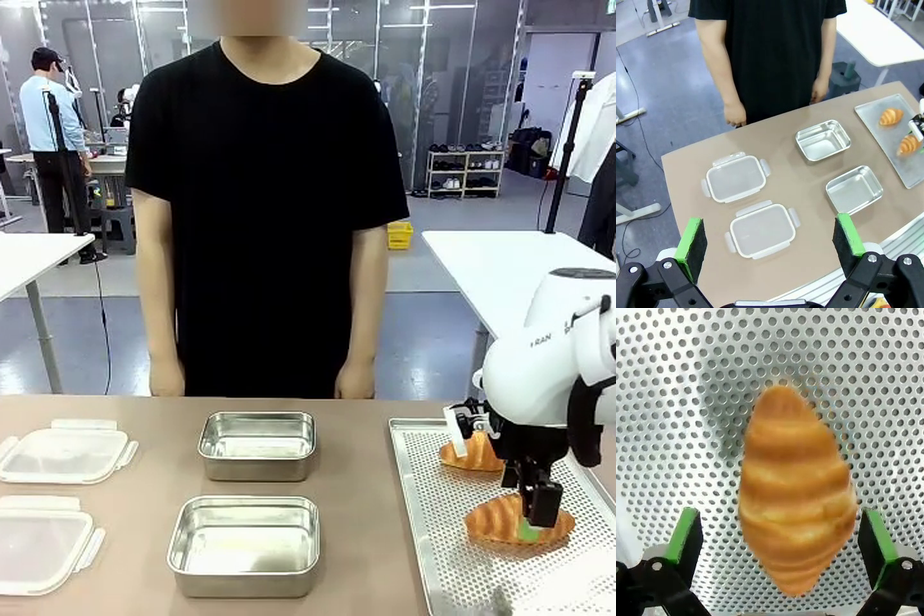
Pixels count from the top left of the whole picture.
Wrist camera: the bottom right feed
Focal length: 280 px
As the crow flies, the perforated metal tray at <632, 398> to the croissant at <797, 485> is 114 mm.
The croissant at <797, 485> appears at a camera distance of 136 mm.
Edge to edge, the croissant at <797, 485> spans 63 mm.
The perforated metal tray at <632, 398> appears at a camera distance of 160 mm.
